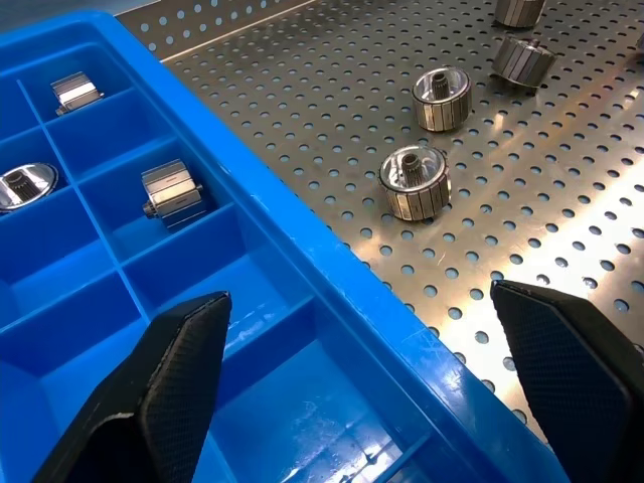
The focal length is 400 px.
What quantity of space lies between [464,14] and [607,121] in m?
0.175

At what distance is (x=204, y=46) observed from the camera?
35.5cm

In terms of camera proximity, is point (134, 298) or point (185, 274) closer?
point (134, 298)

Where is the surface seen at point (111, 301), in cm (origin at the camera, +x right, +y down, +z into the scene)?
(-8.8, 2.4, 16.5)

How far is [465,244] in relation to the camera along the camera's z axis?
215 mm

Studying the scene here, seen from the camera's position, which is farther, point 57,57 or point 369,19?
point 369,19

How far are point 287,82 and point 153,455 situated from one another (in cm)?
31.1

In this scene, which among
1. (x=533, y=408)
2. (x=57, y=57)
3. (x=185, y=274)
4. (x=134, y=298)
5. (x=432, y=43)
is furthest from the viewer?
(x=432, y=43)

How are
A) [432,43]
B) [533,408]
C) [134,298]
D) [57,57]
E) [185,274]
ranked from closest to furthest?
1. [533,408]
2. [134,298]
3. [185,274]
4. [57,57]
5. [432,43]

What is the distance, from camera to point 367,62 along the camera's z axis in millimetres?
330

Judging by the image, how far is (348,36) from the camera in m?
0.355

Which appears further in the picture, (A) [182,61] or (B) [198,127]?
(A) [182,61]

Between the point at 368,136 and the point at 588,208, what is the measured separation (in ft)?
0.466

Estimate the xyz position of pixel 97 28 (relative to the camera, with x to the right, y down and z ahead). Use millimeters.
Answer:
(-122, -117, 213)

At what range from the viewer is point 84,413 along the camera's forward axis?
60 millimetres

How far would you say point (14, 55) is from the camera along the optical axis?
0.212 m

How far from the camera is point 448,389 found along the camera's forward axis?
0.101 m

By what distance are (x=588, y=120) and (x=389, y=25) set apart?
193 millimetres

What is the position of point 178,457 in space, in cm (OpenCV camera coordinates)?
(-2.5, 3.7, 6.8)

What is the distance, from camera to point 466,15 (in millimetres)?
364

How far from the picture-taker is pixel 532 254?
0.210 m

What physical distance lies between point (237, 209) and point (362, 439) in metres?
0.106

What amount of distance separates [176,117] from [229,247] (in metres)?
0.064
